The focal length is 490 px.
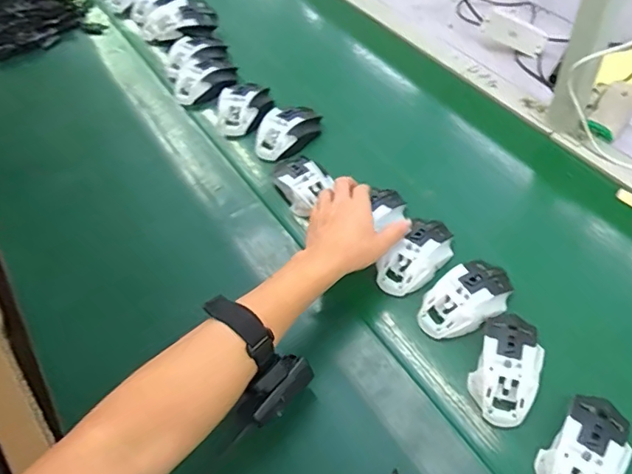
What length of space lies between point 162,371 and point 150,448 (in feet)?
0.189

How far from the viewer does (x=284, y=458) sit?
0.476 metres

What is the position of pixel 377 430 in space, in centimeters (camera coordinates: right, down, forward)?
(6.2, 18.7, 46.6)

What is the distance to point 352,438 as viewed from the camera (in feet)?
1.545

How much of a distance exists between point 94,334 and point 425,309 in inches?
30.09

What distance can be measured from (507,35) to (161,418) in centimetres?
78.9

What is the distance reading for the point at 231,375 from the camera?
1.386 ft

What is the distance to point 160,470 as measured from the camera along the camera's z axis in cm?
38.0

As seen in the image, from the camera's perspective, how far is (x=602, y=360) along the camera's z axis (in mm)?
940

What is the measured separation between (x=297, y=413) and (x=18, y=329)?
0.741m

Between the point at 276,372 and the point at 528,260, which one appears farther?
the point at 528,260

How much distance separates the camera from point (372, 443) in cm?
46.3

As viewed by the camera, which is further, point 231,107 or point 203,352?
point 231,107

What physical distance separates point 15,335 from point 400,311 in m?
0.806

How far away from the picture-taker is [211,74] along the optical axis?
2.704ft

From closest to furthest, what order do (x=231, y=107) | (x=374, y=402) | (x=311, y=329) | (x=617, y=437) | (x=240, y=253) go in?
(x=617, y=437) → (x=374, y=402) → (x=311, y=329) → (x=231, y=107) → (x=240, y=253)

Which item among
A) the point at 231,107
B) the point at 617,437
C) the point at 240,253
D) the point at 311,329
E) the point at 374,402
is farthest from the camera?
the point at 240,253

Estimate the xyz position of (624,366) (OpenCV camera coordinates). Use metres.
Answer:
(0.642, 0.269, 0.912)

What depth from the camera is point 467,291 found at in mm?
508

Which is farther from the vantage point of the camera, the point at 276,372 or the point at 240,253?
the point at 240,253

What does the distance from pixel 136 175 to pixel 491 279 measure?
59.5cm

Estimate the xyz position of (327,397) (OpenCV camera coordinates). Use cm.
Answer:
(1.5, 16.1, 49.3)

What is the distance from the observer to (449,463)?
1.405ft
